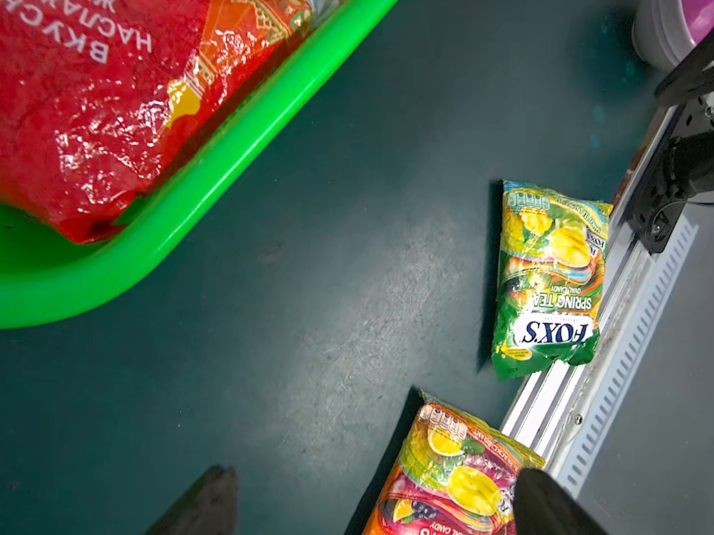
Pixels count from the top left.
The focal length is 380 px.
gripper advance needed to reach the red bag at column 54, row 67: 96 mm
Camera frame vertical offset sign from the gripper's centerline for the red bag at column 54, row 67: up
the red bag at column 54, row 67 L/R of the gripper: left
